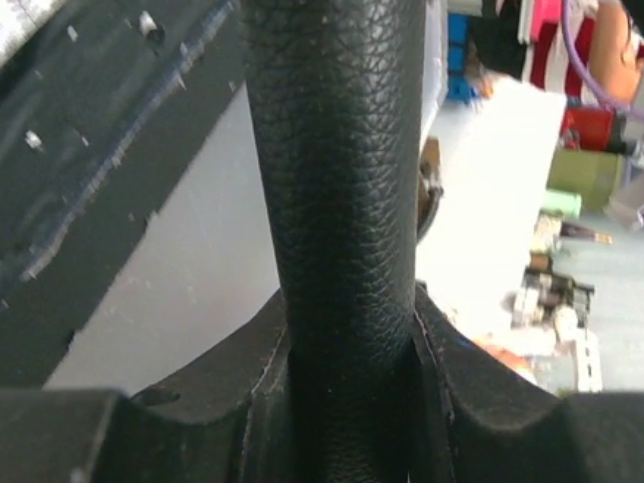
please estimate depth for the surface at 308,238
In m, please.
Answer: Maybe 0.084 m.
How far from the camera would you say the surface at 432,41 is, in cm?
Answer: 83.4 cm, roughly.
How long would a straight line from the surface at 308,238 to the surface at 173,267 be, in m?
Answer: 0.317 m
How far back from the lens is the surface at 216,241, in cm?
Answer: 42.8 cm, roughly.
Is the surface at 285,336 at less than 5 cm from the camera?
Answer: No
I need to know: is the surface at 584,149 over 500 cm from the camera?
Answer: No
